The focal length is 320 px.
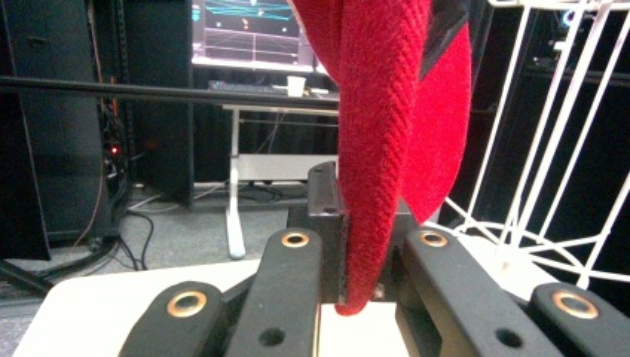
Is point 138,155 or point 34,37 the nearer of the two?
point 34,37

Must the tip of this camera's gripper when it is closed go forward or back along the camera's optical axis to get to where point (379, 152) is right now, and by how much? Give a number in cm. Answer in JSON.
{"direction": "back", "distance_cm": 4.2}

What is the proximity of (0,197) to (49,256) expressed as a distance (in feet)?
0.94

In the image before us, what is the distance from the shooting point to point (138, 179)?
6.631 feet

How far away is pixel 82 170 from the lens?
1319mm

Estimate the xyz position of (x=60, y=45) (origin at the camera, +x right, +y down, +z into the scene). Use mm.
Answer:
(-943, -493, 1183)

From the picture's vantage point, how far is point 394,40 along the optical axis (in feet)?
0.20

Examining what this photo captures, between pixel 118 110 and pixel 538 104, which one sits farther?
pixel 118 110

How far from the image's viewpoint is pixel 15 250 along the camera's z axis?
1.24 m

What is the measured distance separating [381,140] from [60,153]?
1590 mm

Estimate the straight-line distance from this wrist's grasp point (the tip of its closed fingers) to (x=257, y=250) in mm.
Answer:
1532

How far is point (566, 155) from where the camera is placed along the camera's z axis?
1.29 meters

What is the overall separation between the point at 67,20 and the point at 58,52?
0.12m

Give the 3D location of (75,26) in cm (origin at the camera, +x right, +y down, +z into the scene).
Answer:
(-88.3, -56.2, 117.6)

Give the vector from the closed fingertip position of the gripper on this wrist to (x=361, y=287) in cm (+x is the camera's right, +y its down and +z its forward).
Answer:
(0.2, 2.6, -2.8)

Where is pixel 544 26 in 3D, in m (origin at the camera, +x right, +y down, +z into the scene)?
(0.939, -0.625, 1.309)

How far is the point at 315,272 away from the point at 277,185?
2.31 metres

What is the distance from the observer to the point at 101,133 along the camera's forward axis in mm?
1336

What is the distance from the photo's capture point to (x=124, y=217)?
5.644 feet

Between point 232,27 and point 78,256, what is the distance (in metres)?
1.24

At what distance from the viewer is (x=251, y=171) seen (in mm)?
1755

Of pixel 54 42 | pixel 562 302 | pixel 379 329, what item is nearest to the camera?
pixel 562 302

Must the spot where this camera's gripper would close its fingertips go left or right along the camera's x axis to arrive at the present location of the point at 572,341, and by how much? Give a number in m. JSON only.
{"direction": "right", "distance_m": 0.030}

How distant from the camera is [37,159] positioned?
125.9 centimetres

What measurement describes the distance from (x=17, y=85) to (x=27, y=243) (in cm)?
69.4

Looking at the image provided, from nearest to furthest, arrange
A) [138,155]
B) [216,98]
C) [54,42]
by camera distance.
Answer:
[216,98]
[54,42]
[138,155]
